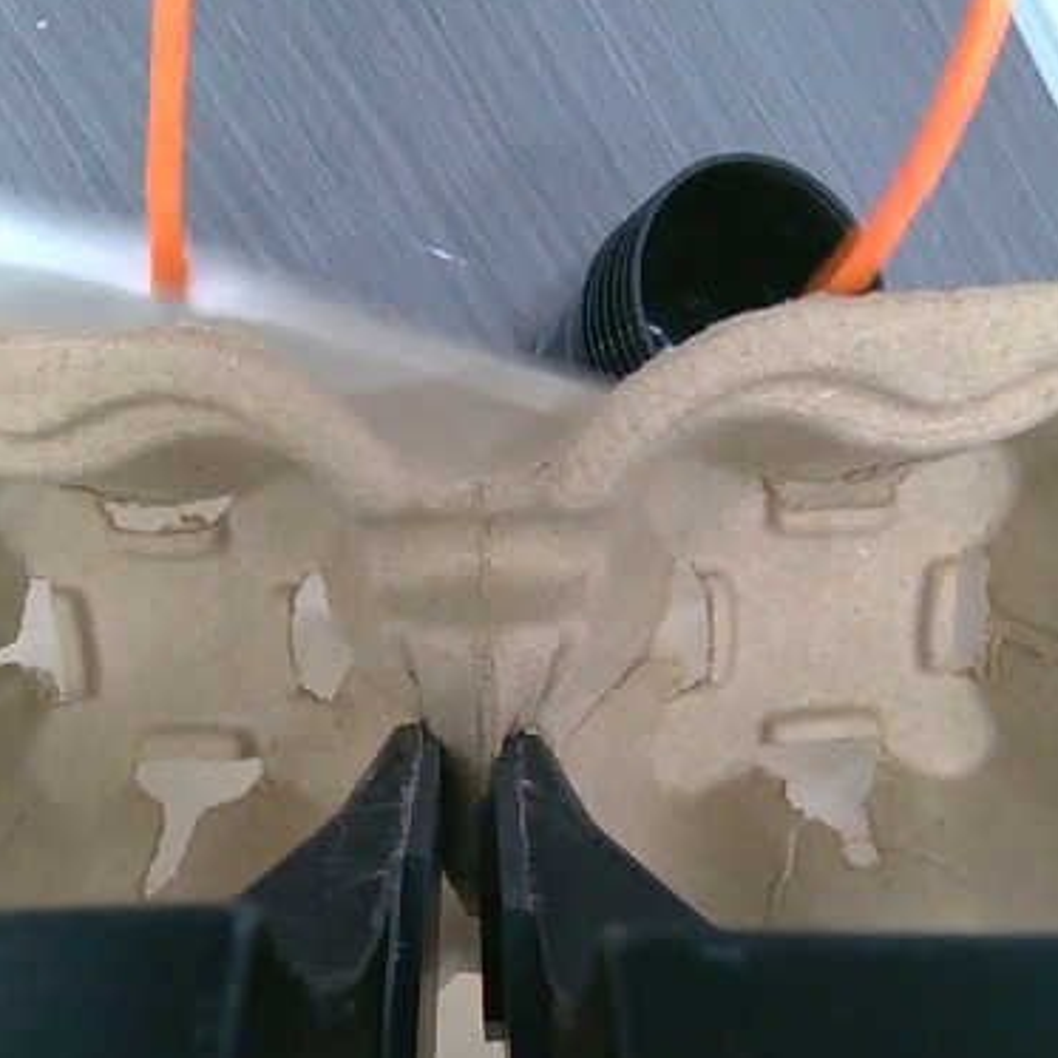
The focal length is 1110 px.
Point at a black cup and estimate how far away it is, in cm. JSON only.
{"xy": [733, 239], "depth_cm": 37.1}
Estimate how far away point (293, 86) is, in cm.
41.9
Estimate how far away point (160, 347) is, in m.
0.126
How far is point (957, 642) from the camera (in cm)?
17.0
